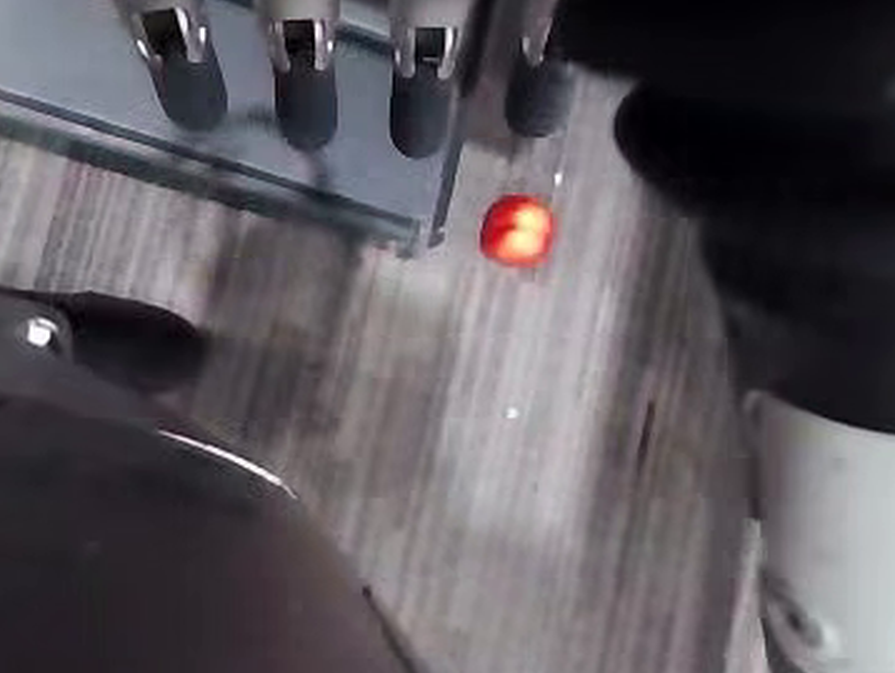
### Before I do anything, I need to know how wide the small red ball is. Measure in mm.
52 mm

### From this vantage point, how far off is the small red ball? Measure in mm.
546 mm

